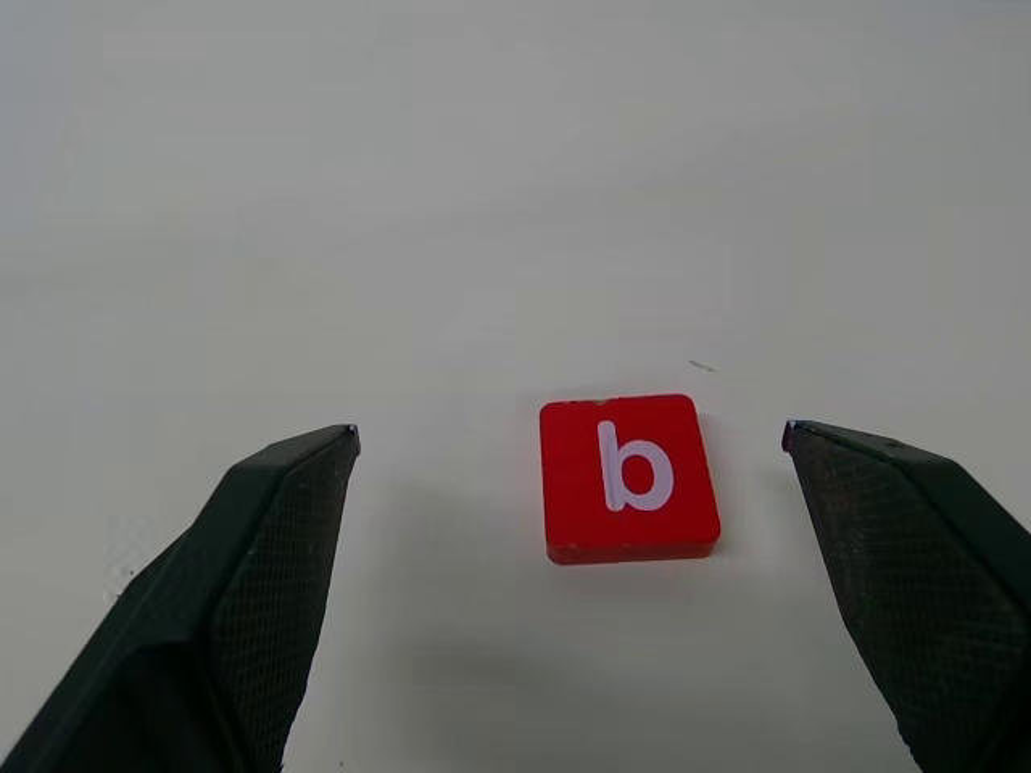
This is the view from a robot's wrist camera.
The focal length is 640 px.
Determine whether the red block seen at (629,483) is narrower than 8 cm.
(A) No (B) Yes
(B)
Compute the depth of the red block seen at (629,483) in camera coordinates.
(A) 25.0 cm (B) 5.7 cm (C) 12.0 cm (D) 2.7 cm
(C)
